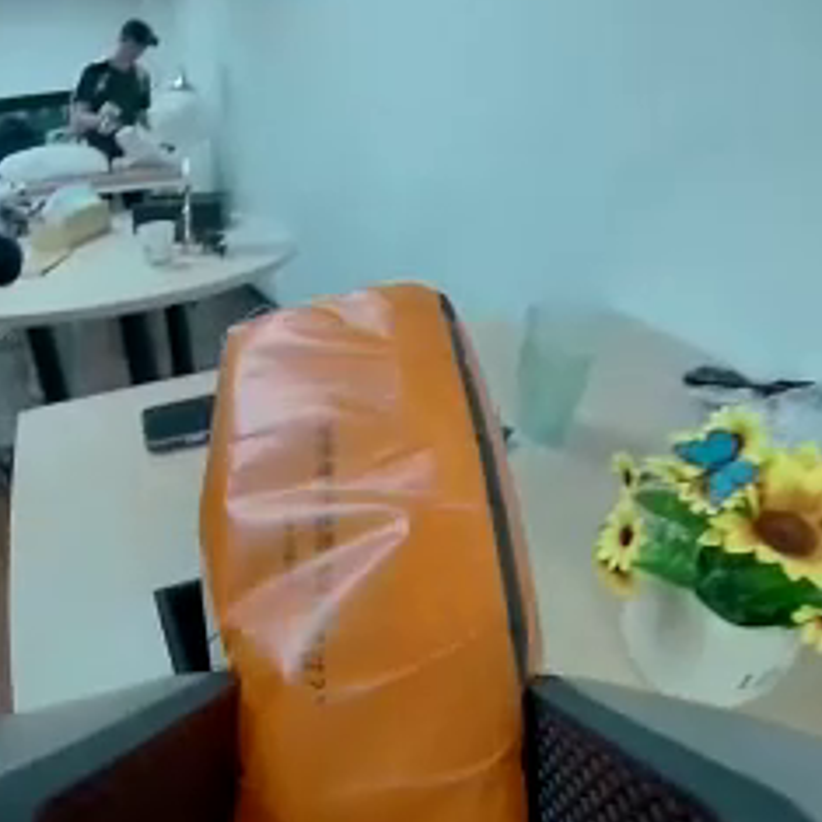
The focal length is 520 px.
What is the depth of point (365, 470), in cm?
10.0
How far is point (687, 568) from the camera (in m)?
0.274
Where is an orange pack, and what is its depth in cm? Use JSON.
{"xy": [362, 512], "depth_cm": 9.6}
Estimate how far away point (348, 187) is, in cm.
182.5
